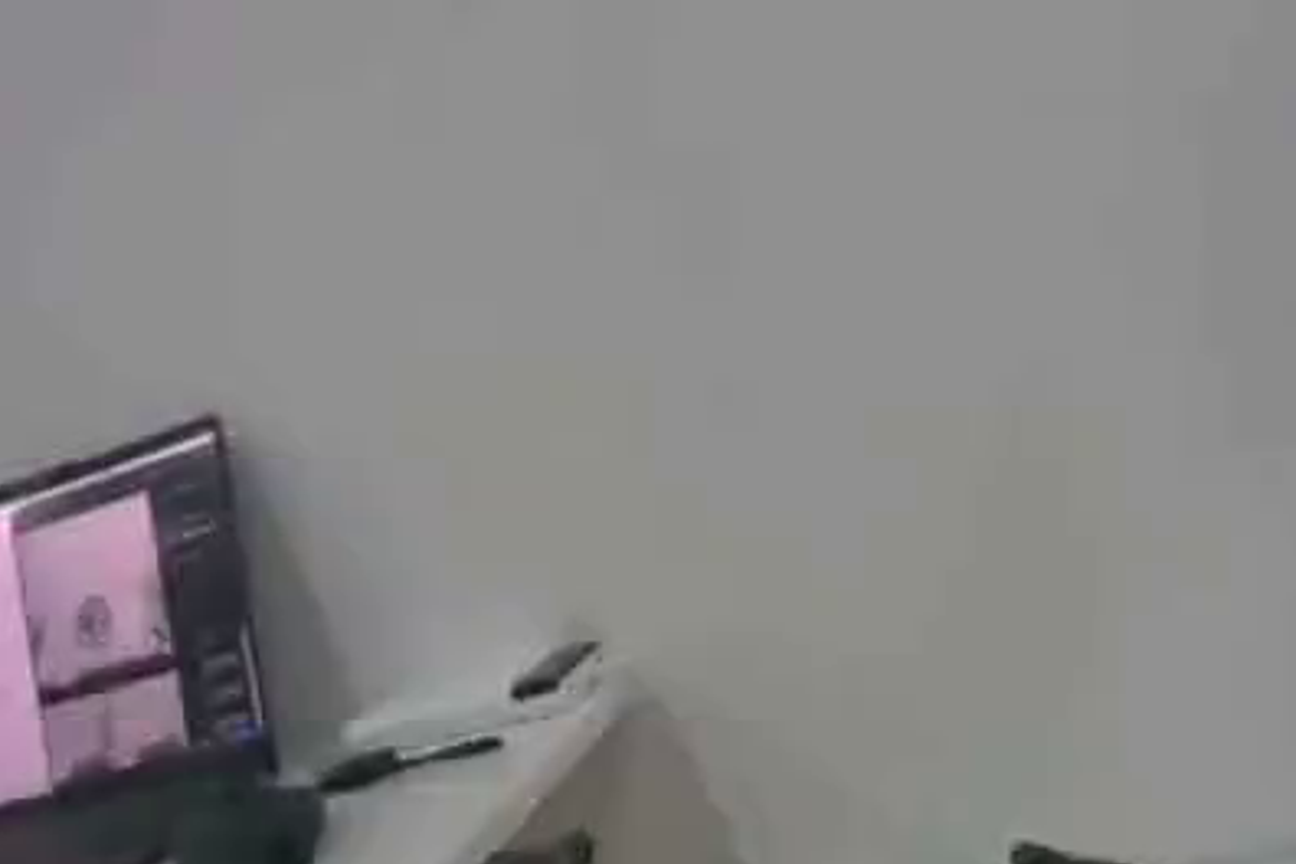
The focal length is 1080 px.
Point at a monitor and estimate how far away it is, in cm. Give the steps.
Location: (57, 603)
Opposite edges: (29, 480), (88, 789)
Span in the image = sqrt((88 - 29)^2 + (789 - 480)^2) = 315 px
True span: about 23.6 cm
Distance from the camera = focal length * true span / span in the image = 1080 * 23.6 / 315 = 80.9 cm
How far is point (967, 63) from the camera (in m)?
0.595
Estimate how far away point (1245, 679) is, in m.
0.634
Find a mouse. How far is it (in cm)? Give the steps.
Location: (247, 839)
Opposite edges: (175, 852), (312, 852)
Span in the image = 312 - 175 = 137 px
True span: about 6.5 cm
Distance from the camera = focal length * true span / span in the image = 1080 * 6.5 / 137 = 51.2 cm
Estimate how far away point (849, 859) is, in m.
0.726
